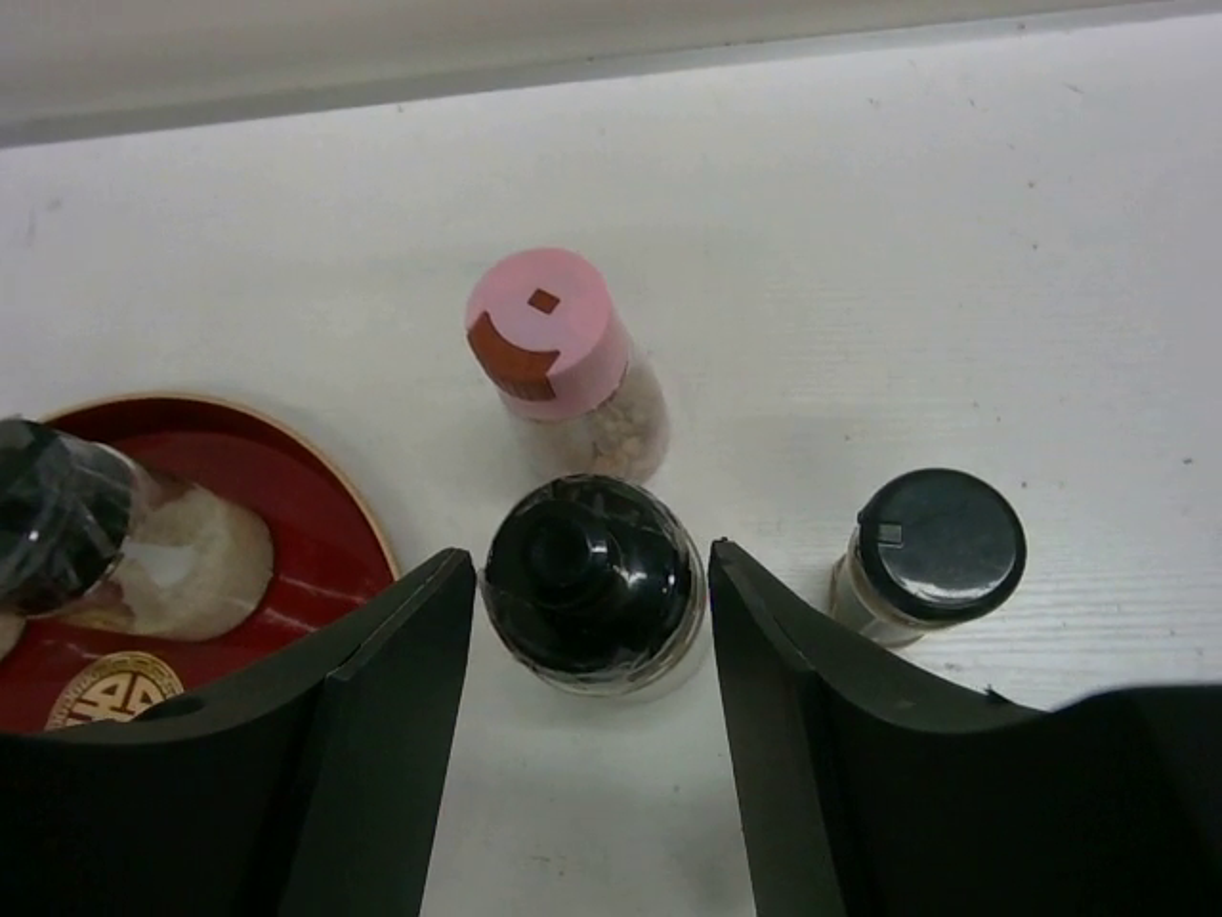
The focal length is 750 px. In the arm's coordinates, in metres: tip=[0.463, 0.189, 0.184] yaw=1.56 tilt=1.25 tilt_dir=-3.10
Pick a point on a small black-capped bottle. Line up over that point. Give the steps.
Small black-capped bottle: at (592, 583)
Where the gripper would land: (627, 604)
Gap right in the image ≈ -0.005 m
Gap up in the image ≈ 0.002 m
Image right, in the arm's axes = (cos(yaw), sin(yaw)) = (cos(1.56), sin(1.56)) = (0.011, 1.000)
Image up, in the arm's axes = (-sin(yaw), cos(yaw)) = (-1.000, 0.011)
Move = gap right × image right + gap up × image up = -0.005 × (0.011, 1.000) + 0.002 × (-1.000, 0.011) = (-0.002, -0.005) m
Goal = tip + move = (0.463, 0.189) + (-0.002, -0.005) = (0.461, 0.184) m
Distance to move = √((-0.002)² + (-0.005)²) = 0.005 m
Lined up to begin with (within 0.02 m)? 0.005 < 0.02, so yes
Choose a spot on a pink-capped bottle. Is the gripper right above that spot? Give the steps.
Pink-capped bottle: at (548, 339)
Where the gripper would land: (627, 604)
Gap right in the image ≈ -0.023 m
Gap up in the image ≈ 0.083 m
Image right, in the arm's axes = (cos(yaw), sin(yaw)) = (cos(1.56), sin(1.56)) = (0.011, 1.000)
Image up, in the arm's axes = (-sin(yaw), cos(yaw)) = (-1.000, 0.011)
Move = gap right × image right + gap up × image up = -0.023 × (0.011, 1.000) + 0.083 × (-1.000, 0.011) = (-0.083, -0.022) m
Goal = tip + move = (0.463, 0.189) + (-0.083, -0.022) = (0.380, 0.167) m
Distance to move = √((-0.083)² + (-0.022)²) = 0.086 m
Lined up (within 0.02 m)? 0.086 ≥ 0.02, so no
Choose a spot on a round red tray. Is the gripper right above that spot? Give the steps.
Round red tray: at (65, 677)
Where the gripper would land: (627, 604)
Gap right in the image ≈ -0.275 m
Gap up in the image ≈ -0.001 m
Image right, in the arm's axes = (cos(yaw), sin(yaw)) = (cos(1.56), sin(1.56)) = (0.011, 1.000)
Image up, in the arm's axes = (-sin(yaw), cos(yaw)) = (-1.000, 0.011)
Move = gap right × image right + gap up × image up = -0.275 × (0.011, 1.000) + (-0.001) × (-1.000, 0.011) = (-0.002, -0.275) m
Goal = tip + move = (0.463, 0.189) + (-0.002, -0.275) = (0.461, -0.086) m
Distance to move = √((-0.002)² + (-0.275)²) = 0.275 m
Lined up (within 0.02 m)? 0.275 ≥ 0.02, so no
